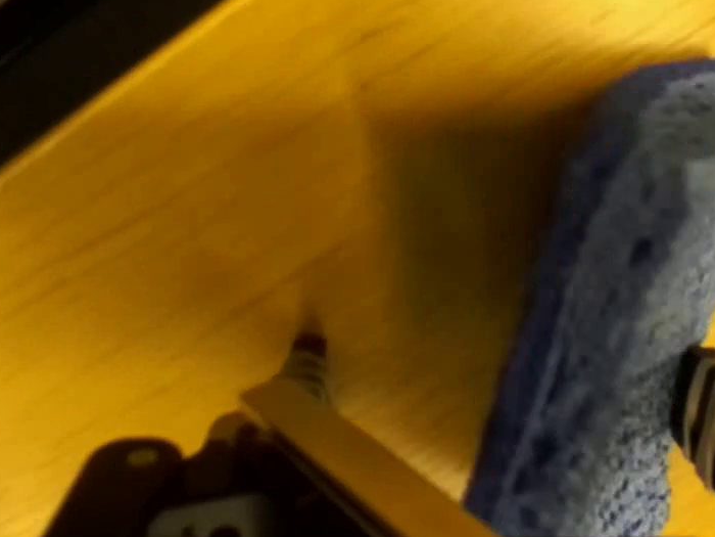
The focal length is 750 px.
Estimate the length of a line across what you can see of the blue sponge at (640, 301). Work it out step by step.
Physical size ≈ 3.7 cm
Edge pixels: (536, 268), (708, 323)
Size in the image = √((708 - 536)² + (323 - 268)²) = 181 px
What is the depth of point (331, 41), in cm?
14.4
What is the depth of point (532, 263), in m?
0.165
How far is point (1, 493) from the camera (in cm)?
16.7
